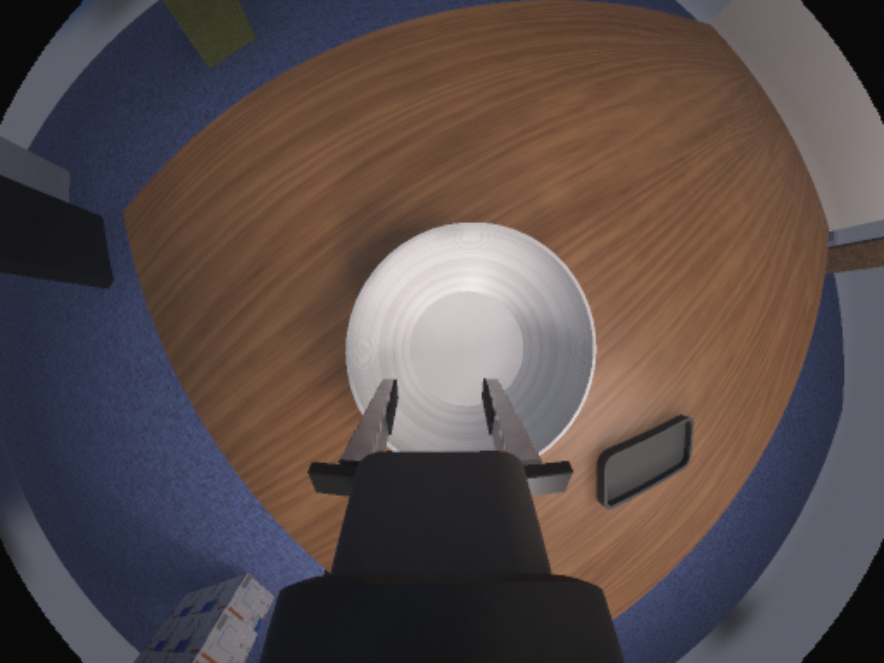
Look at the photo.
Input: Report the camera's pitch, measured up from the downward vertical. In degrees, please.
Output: 6
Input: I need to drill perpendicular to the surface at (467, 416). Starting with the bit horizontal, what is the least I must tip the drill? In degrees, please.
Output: 50
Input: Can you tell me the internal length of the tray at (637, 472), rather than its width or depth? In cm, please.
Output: 11.7
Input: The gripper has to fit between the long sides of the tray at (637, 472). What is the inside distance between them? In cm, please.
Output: 5.3
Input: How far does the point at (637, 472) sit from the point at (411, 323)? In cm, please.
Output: 25.8
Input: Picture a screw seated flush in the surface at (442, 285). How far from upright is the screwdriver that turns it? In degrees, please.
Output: 39
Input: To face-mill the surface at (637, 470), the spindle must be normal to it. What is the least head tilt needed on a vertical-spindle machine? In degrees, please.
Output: 0
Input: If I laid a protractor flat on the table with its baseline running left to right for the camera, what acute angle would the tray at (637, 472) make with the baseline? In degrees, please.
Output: 10
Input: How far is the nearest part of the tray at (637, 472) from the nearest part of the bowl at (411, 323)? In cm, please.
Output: 8.4
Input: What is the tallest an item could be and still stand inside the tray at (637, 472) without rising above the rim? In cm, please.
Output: 0.9
